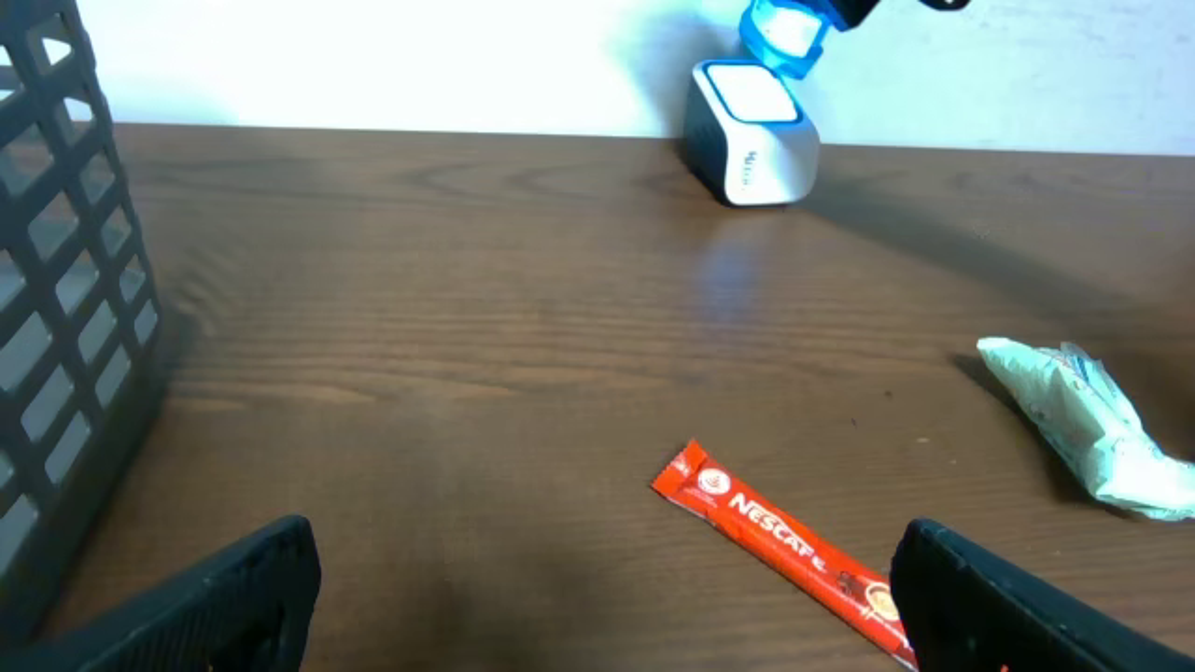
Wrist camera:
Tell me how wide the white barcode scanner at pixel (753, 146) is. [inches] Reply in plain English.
The estimated width of the white barcode scanner at pixel (753, 146) is 4.7 in.
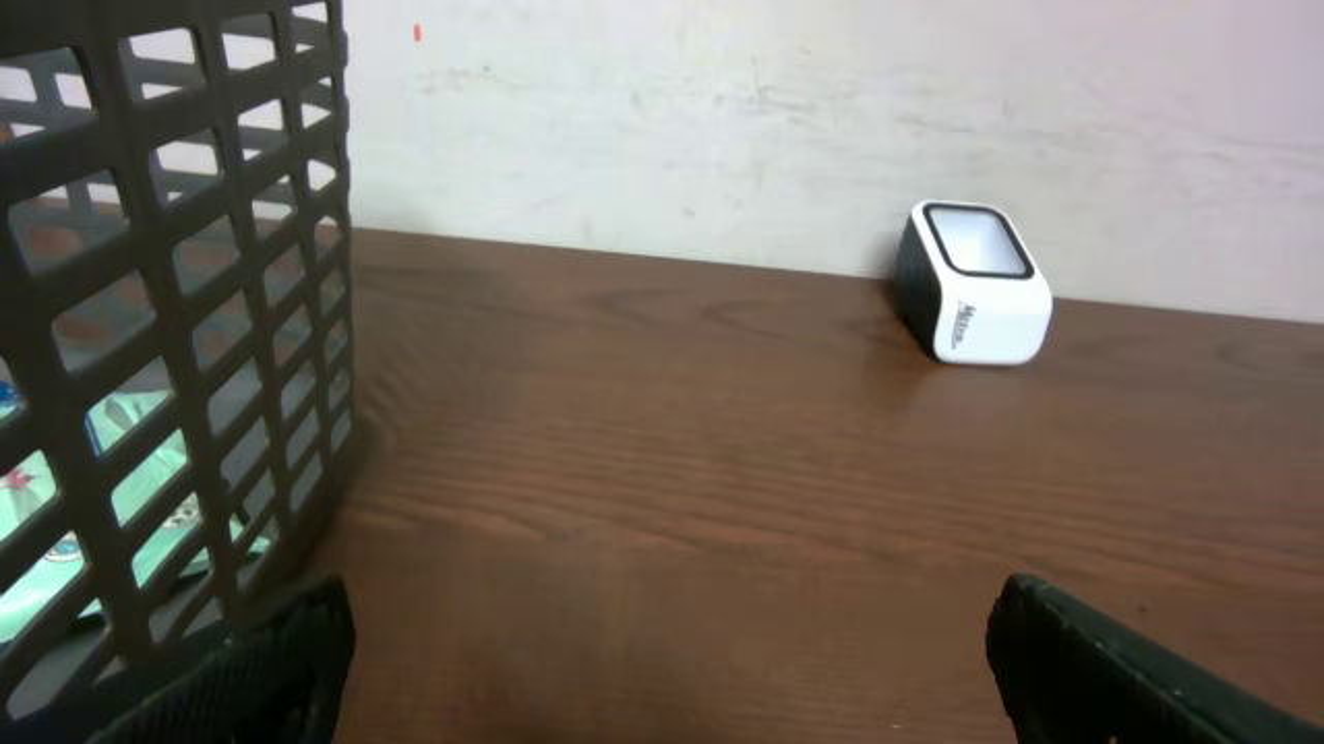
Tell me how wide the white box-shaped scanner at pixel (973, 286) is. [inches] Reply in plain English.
The estimated width of the white box-shaped scanner at pixel (973, 286) is 4.5 in.
